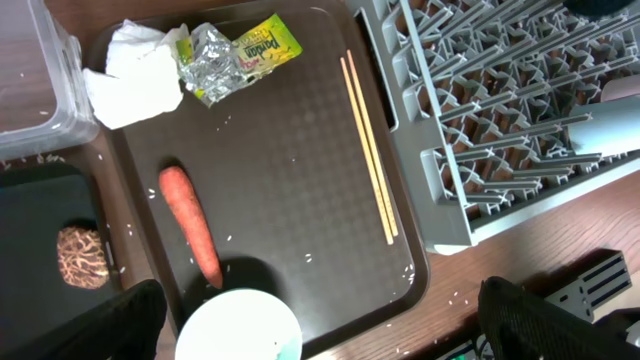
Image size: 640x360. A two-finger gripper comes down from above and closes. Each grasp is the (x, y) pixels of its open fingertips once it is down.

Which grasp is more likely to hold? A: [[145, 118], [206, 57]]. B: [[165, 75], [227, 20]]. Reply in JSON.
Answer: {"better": "B", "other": "finger_hits_object"}

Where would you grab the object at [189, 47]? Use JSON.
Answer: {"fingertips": [[187, 32], [217, 63]]}

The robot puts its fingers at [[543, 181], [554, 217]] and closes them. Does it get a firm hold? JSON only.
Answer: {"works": false, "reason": "finger_hits_object"}

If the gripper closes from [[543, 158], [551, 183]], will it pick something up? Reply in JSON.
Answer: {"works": true}

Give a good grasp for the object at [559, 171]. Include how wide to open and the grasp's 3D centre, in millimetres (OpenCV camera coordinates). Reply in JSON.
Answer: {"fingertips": [[532, 157], [544, 193]], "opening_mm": 51, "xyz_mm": [282, -6, 421]}

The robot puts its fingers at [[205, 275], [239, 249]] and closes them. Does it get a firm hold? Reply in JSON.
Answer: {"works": false, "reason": "off_balance"}

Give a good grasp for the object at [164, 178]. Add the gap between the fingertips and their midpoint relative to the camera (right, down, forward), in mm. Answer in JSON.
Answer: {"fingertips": [[176, 238], [217, 218]], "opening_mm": 45, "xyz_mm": [-134, 51, 345]}

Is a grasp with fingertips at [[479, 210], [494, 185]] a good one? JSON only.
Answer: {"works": true}

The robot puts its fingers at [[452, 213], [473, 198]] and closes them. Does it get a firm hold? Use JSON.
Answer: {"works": false, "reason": "misses"}

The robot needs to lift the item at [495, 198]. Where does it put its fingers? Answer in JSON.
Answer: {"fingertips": [[480, 189], [493, 205]]}

